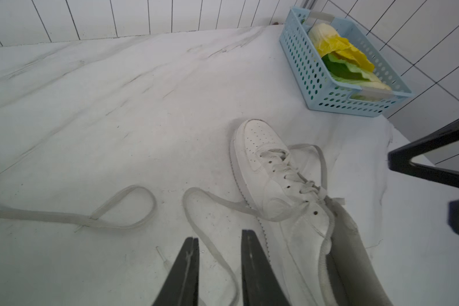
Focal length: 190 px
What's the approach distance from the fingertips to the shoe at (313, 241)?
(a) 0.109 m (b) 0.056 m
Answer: (b)
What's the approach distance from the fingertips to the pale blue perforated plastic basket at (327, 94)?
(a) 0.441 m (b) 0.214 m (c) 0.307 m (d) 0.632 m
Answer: (c)
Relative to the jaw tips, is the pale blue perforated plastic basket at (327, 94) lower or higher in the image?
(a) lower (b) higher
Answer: (b)
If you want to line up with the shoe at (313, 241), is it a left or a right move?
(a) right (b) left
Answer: (a)
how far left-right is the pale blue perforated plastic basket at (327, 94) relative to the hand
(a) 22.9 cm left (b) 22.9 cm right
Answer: (b)
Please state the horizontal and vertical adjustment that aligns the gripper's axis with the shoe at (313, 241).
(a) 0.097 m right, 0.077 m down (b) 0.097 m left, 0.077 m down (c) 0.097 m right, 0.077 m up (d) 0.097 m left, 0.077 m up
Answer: (a)
